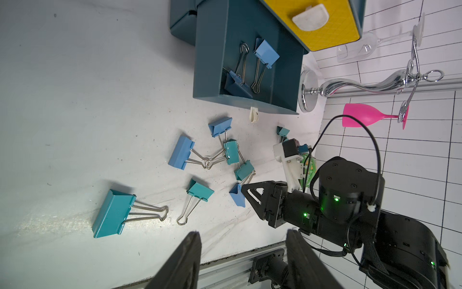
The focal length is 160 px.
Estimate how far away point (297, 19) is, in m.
0.19
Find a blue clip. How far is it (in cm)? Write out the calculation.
Position in the image: (219, 127)
Opposite edges: (210, 131), (231, 120)
Size in pixels = sqrt((231 - 210)^2 + (131 - 120)^2) = 24 px
Real size: about 5.2 cm
Depth = focal length * real size / size in pixels = 160 * 5.2 / 24 = 34.7 cm
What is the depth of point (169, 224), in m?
0.29
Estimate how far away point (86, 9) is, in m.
0.19
